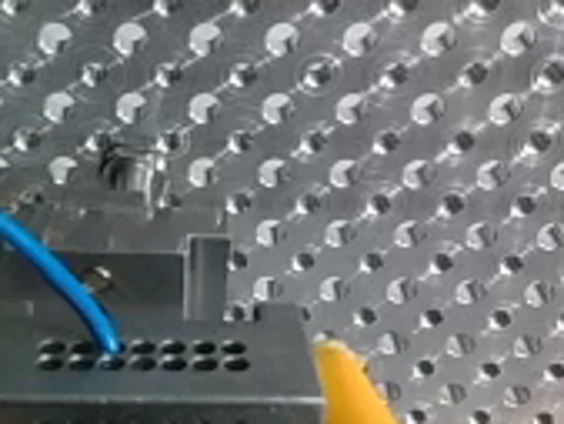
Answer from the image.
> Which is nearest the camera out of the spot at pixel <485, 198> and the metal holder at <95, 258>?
The metal holder at <95, 258>, I think.
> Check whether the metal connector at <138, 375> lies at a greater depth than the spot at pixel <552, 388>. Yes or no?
No.
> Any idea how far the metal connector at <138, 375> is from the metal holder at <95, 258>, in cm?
Around 2.2 cm, point to point.
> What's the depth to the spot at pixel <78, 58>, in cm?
Somewhere near 26.5 cm.
